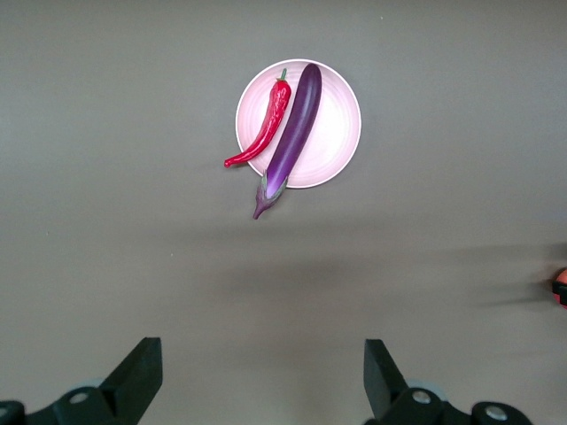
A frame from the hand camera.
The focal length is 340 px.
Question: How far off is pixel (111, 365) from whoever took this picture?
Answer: Around 64.4 cm

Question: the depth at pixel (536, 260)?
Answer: Around 59.4 cm

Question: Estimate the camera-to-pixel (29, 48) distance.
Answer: Around 54.8 cm

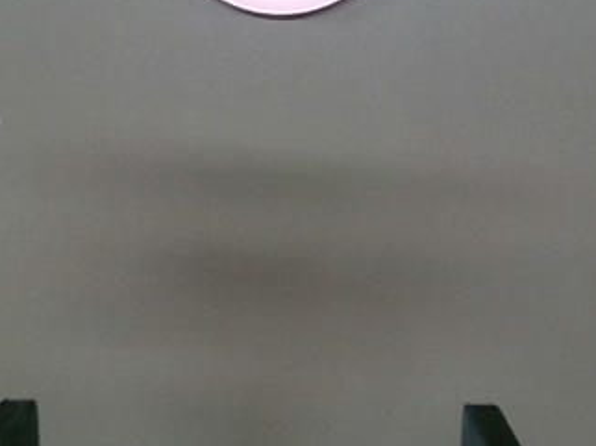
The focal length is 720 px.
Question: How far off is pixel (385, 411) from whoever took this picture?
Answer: Around 68.2 cm

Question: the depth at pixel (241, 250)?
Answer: Around 64.0 cm

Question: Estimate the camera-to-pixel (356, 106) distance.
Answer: Around 59.7 cm

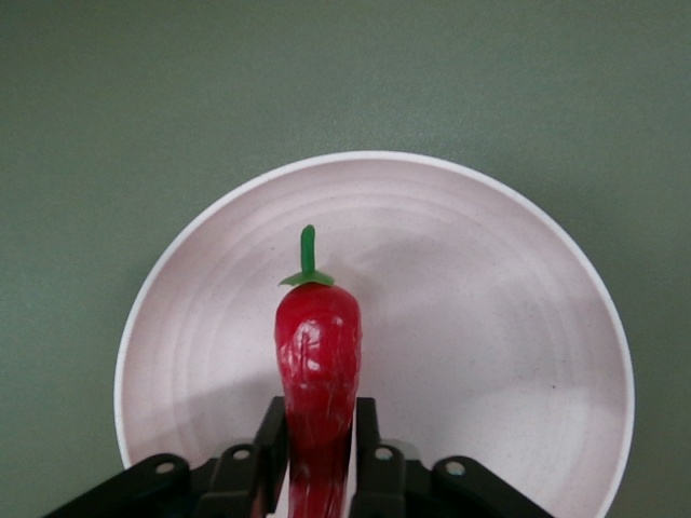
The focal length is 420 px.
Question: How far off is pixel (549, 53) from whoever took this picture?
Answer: Around 16.7 cm

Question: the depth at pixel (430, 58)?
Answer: Around 16.8 cm

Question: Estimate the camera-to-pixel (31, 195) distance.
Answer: Around 17.8 cm

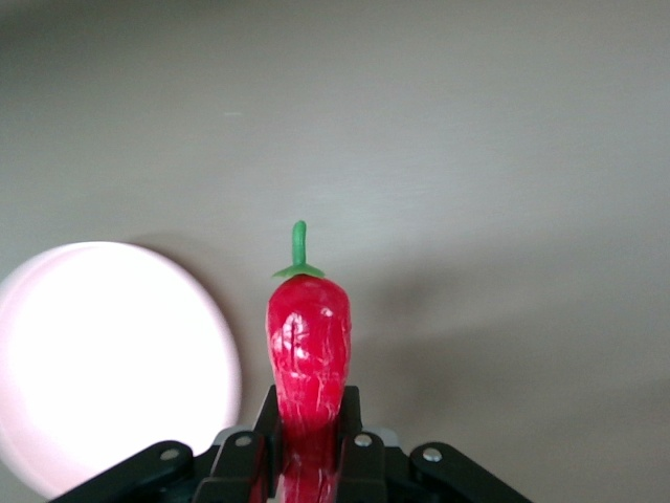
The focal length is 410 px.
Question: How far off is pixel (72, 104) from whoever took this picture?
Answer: Around 31.2 cm

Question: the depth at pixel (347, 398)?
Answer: Around 14.8 cm

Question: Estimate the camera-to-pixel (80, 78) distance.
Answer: Around 31.0 cm

